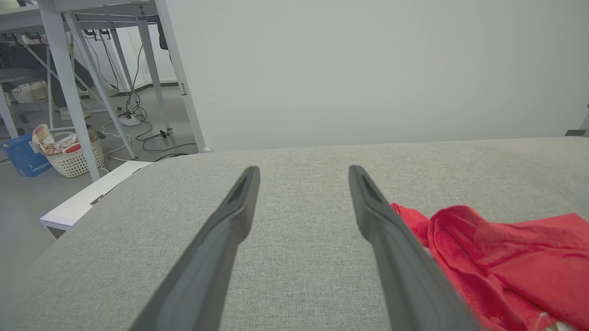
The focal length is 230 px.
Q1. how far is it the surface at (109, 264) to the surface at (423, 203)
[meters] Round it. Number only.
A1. 0.39

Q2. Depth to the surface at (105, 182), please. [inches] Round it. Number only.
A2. 30

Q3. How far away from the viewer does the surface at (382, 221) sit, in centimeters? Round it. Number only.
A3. 8

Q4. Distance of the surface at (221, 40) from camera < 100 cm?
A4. yes

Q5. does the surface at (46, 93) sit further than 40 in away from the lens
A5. yes

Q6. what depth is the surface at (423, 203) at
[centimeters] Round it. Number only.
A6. 29

